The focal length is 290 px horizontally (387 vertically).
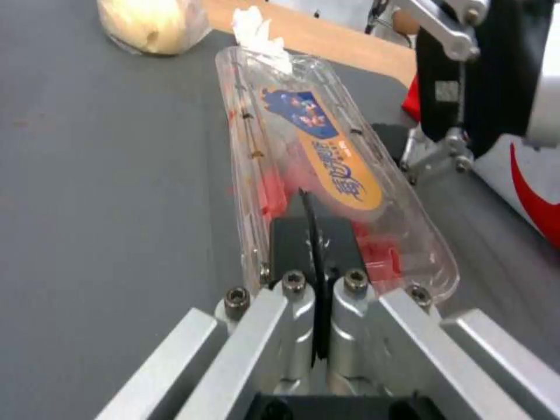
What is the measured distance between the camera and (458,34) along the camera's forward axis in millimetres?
119

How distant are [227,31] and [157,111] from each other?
215 millimetres

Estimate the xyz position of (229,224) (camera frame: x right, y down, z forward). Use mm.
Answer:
(-30, 5, 170)

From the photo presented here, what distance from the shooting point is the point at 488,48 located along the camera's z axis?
4.94 inches

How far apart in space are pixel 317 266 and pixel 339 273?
1.1 cm

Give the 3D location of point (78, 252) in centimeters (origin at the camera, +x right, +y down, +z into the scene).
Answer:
(-9.3, 1.4, 13.1)

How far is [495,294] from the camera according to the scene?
0.625 ft

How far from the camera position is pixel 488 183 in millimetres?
301

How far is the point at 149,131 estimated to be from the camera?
0.667ft

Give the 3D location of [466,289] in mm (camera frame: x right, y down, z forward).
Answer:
(125, 38, 187)

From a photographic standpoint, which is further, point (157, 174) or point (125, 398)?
point (157, 174)

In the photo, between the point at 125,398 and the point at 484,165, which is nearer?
the point at 125,398

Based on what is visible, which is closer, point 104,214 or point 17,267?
point 17,267

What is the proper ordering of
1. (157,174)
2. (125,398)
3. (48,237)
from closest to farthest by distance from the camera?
(125,398), (48,237), (157,174)

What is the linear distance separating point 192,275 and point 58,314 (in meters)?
0.054

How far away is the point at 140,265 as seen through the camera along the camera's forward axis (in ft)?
0.445

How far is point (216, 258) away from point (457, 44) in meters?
0.136

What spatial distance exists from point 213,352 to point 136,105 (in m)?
0.190

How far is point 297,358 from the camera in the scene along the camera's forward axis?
0.307ft

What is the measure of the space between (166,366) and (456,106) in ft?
0.533

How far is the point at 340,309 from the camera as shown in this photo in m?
0.090

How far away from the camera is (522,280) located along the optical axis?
0.209m

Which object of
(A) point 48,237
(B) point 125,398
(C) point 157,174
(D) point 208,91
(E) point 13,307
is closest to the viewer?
(B) point 125,398
